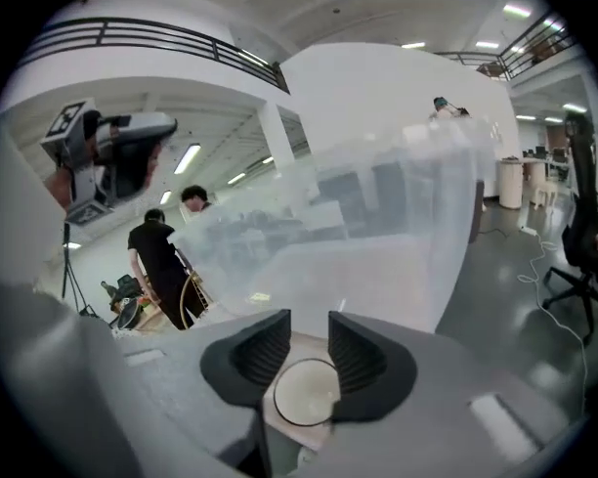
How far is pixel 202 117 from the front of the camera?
172.5cm

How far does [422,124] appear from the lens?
1.529 meters

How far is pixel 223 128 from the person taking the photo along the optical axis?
91.86 inches

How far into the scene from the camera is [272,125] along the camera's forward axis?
1.858m

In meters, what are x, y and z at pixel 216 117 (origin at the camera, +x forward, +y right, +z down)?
(1.906, -1.422, -2.045)

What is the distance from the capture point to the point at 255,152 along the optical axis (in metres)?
4.401

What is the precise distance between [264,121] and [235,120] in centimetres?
92.3

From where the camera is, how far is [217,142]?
2.767 m

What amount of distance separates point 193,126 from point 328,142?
2.383 m

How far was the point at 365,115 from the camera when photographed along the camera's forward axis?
74.58 inches

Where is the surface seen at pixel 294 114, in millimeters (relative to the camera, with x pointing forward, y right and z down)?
(2360, -111, -2406)

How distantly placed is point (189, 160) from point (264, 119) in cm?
174.1

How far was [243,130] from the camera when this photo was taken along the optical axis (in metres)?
2.562

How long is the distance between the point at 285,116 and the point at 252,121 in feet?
2.165

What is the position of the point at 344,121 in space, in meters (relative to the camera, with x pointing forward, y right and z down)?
(2.101, 0.771, -2.057)

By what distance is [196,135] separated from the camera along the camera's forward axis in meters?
2.108
